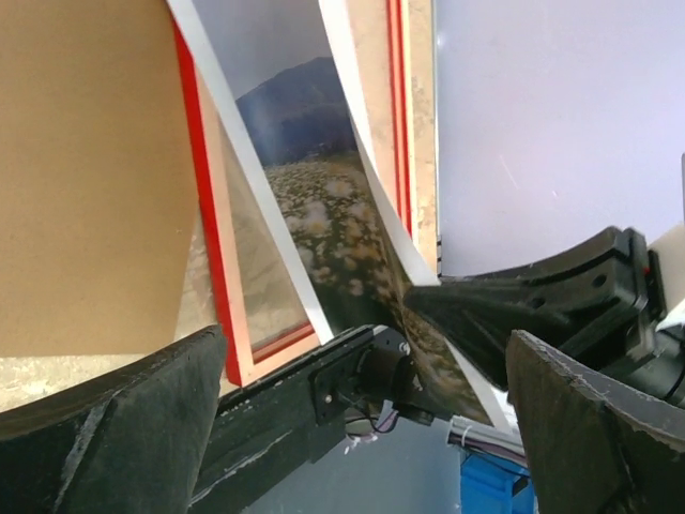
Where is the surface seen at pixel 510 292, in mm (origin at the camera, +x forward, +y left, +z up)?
(236, -89, -19)

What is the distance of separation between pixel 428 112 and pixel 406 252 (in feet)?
1.67

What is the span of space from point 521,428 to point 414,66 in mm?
641

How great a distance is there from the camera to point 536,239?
72.0 centimetres

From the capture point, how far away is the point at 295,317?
51.4 centimetres

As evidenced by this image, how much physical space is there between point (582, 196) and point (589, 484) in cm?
67.5

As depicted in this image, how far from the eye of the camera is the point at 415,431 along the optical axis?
756 mm

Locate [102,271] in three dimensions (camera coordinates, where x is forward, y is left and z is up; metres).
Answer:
(0.355, 0.174, -0.011)

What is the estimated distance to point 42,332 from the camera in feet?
1.08

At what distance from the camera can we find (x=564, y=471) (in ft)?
0.31

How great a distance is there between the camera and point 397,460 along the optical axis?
71.8cm

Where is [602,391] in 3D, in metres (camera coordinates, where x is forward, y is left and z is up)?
(0.087, -0.052, -0.027)

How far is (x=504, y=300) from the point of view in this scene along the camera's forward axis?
233mm

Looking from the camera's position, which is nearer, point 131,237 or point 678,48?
point 131,237

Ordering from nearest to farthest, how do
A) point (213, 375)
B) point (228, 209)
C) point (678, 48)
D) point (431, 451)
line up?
point (213, 375), point (228, 209), point (678, 48), point (431, 451)

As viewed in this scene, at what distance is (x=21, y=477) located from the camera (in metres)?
0.07

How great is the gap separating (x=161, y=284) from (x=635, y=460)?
0.38 metres

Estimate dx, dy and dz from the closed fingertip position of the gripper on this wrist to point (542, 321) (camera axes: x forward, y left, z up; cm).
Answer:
(7.2, -9.2, -0.7)

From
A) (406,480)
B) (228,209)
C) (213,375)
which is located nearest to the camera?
(213,375)

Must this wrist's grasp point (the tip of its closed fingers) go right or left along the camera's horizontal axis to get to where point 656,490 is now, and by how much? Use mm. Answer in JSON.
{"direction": "right", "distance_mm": 37}

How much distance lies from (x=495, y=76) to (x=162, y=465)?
29.31 inches

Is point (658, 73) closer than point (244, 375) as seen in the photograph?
No

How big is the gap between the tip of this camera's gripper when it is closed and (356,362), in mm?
465

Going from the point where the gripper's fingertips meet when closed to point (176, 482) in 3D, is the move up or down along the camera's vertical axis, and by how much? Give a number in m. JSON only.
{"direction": "down", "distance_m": 0.029}

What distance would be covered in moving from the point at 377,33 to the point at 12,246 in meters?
0.46

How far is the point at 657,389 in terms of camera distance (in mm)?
205

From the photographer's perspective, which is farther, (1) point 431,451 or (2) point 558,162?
(1) point 431,451
